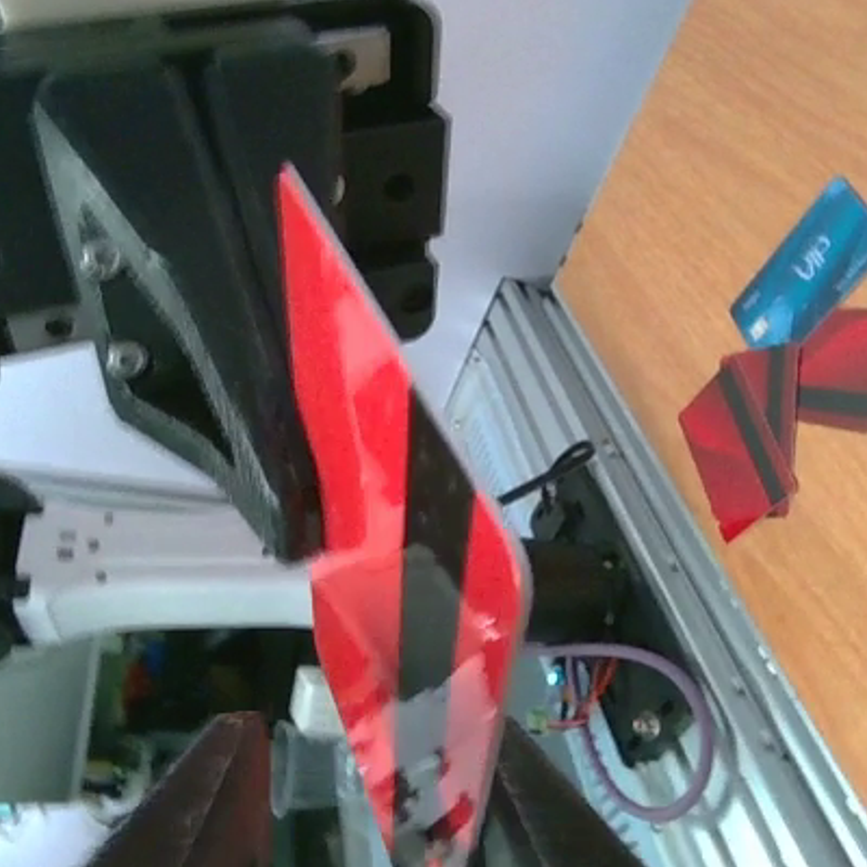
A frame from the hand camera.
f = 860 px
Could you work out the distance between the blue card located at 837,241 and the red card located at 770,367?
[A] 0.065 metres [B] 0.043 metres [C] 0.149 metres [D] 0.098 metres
A
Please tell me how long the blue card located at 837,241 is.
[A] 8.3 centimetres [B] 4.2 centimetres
A
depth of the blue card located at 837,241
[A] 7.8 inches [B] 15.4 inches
B
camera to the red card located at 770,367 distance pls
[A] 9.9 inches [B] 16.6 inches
B
